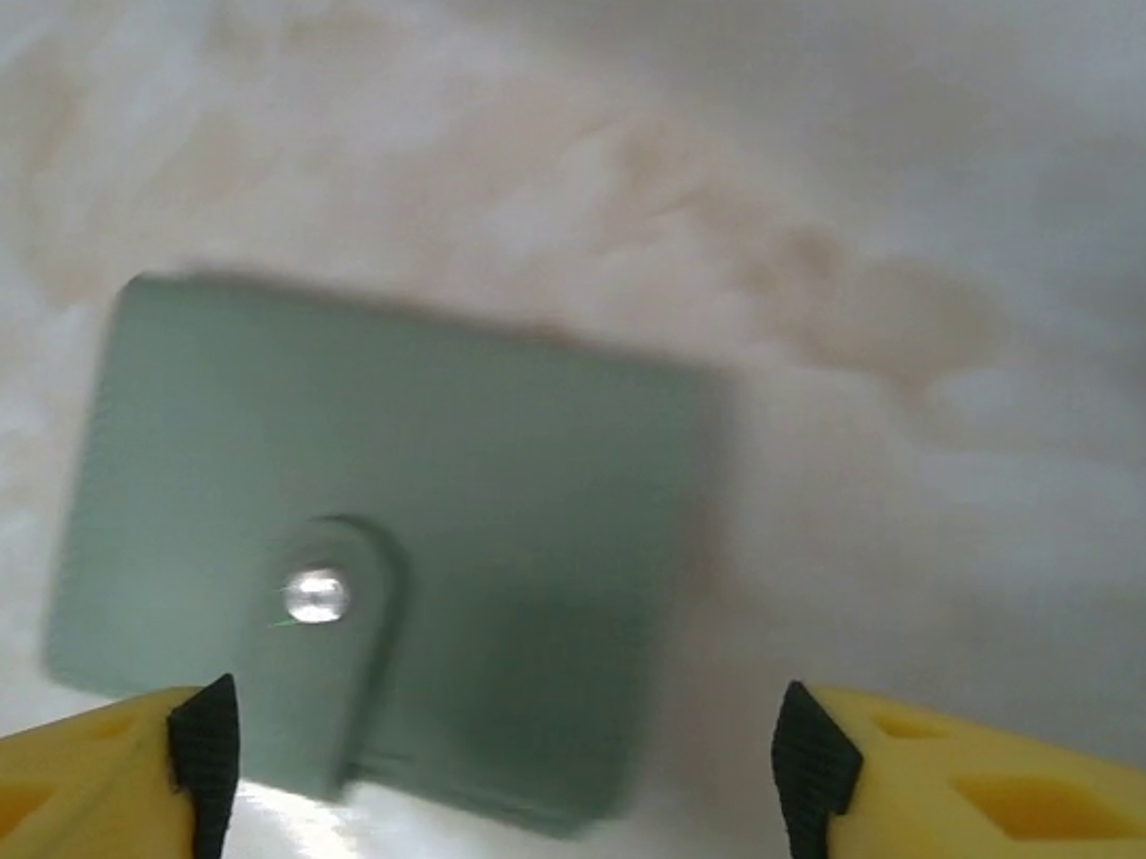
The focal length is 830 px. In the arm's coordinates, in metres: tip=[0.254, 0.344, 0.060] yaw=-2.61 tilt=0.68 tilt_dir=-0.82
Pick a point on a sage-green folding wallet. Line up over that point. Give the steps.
Sage-green folding wallet: pixel (403, 521)
Where the gripper would land: (547, 688)
Offset right in the image ≈ -0.024 m
Offset up in the image ≈ 0.027 m
Image right, in the arm's axes = (cos(yaw), sin(yaw)) = (cos(-2.61), sin(-2.61)) = (-0.862, -0.507)
Image up, in the arm's axes = (-sin(yaw), cos(yaw)) = (0.507, -0.862)
Move = offset right × image right + offset up × image up = -0.024 × (-0.862, -0.507) + 0.027 × (0.507, -0.862) = (0.034, -0.011) m
New position = tip + move = (0.254, 0.344) + (0.034, -0.011) = (0.288, 0.333) m
Length of the move = √(0.034² + (-0.011)²) = 0.036 m
Lined up to begin with (within 0.02 m)? 0.036 ≥ 0.02, so no
